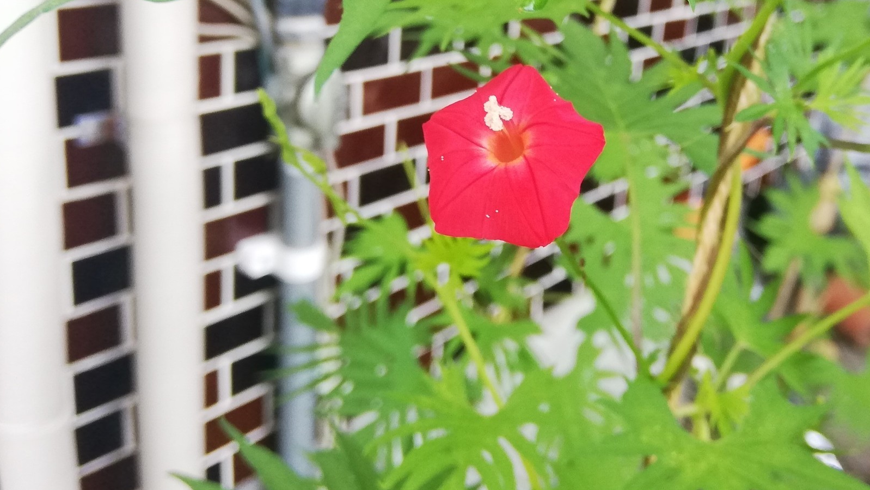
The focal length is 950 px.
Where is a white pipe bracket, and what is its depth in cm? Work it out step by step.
Position in the image: (281, 259)
Edges: (234, 254), (326, 264)
Span in the image = √((326 − 234)² + (264 − 254)²) = 93 px
True span ≈ 8.3 cm
Depth = focal length × true span / span in the image = 950 × 8.3 / 93 = 84.8 cm
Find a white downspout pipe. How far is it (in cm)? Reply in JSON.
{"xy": [167, 220], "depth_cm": 74.6}
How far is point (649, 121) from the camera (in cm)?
59.9
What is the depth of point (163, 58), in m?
0.708
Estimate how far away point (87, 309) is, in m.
0.773
